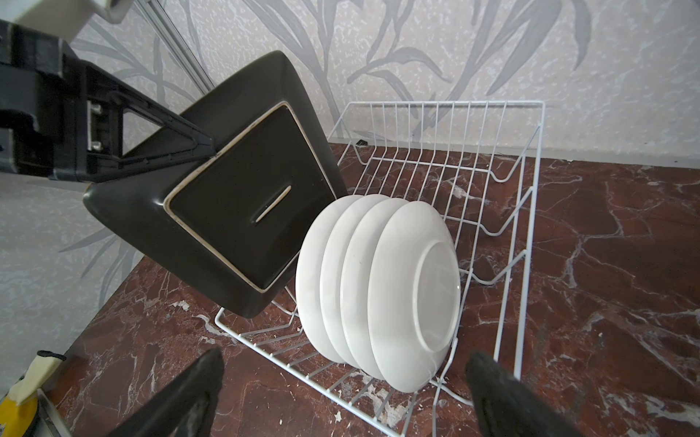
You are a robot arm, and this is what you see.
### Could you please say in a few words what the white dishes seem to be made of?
Glazed ceramic or porcelain

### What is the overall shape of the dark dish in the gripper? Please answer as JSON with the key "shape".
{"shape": "square with rounded corners"}

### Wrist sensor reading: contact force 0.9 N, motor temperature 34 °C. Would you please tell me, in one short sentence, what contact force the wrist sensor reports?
The wrist sensor reports a contact force of 0.9 N.

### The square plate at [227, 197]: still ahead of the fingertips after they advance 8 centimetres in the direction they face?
Yes.

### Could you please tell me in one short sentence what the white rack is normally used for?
It is normally used for holding dishes upright while they dry.

